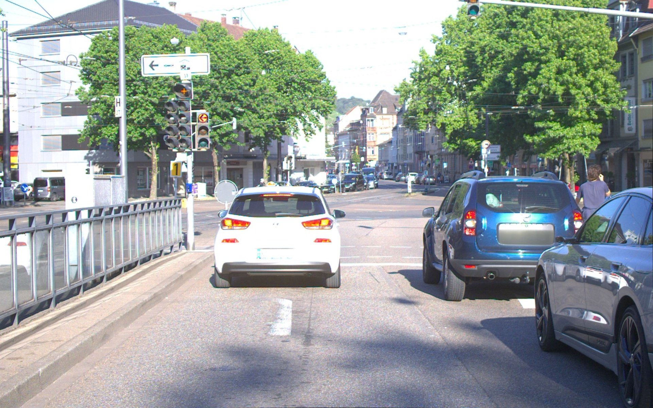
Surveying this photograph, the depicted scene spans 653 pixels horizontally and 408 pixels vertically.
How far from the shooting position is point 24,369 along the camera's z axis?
344 inches

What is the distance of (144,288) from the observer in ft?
50.2

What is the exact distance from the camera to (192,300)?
1515 cm

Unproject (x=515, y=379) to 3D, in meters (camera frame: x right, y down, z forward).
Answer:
(1.48, 1.39, 9.04)

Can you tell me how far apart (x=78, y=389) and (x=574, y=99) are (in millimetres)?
70733

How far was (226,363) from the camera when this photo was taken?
986 centimetres

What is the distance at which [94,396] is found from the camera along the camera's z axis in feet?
27.4

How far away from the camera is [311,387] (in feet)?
28.6

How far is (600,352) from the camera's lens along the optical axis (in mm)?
10100

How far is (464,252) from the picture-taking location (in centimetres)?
1430

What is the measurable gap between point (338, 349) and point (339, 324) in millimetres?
1957

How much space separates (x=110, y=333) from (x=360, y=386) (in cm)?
302

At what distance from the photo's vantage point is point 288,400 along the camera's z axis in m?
8.15

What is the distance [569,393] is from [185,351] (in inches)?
145

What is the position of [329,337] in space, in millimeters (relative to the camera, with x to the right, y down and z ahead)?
(47, 1337, 11385)

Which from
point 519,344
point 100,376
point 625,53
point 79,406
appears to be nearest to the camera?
point 79,406

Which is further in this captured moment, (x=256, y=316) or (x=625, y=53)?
(x=625, y=53)

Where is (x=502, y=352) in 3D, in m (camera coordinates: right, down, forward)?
(1.60, 1.36, 10.49)

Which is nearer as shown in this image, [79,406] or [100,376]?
[79,406]

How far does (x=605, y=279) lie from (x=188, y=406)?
309 centimetres

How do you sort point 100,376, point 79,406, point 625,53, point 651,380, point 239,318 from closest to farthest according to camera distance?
point 651,380 < point 79,406 < point 100,376 < point 239,318 < point 625,53

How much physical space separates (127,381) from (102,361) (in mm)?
1038

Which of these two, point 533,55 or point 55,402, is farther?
point 533,55
